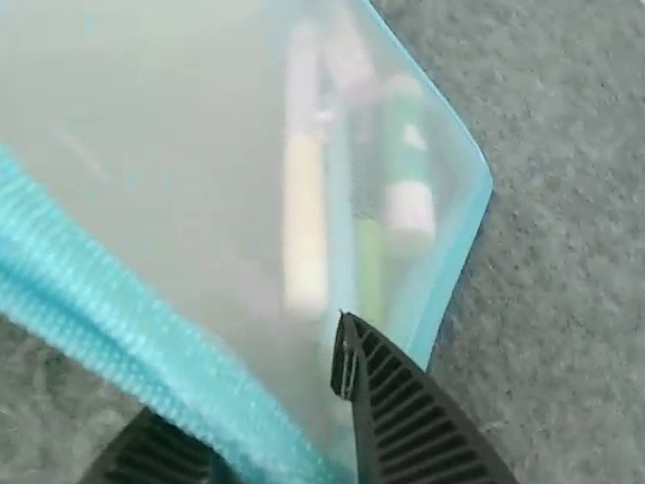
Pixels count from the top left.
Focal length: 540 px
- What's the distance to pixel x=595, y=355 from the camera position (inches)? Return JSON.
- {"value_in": 9.5}
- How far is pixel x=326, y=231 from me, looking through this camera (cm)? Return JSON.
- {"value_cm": 21.4}
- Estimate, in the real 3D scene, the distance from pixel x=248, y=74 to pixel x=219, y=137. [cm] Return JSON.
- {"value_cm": 3.1}
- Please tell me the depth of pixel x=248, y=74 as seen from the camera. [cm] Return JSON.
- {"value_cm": 22.4}
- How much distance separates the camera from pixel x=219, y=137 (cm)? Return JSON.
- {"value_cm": 21.3}
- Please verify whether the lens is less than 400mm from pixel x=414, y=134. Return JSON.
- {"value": true}
